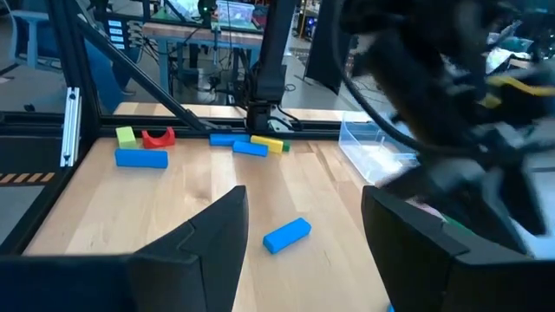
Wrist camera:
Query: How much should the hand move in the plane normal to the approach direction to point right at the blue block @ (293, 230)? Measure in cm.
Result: 1.4 centimetres to the right, 20.4 centimetres down.
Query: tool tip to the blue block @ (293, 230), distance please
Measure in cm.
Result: 33.4 centimetres.
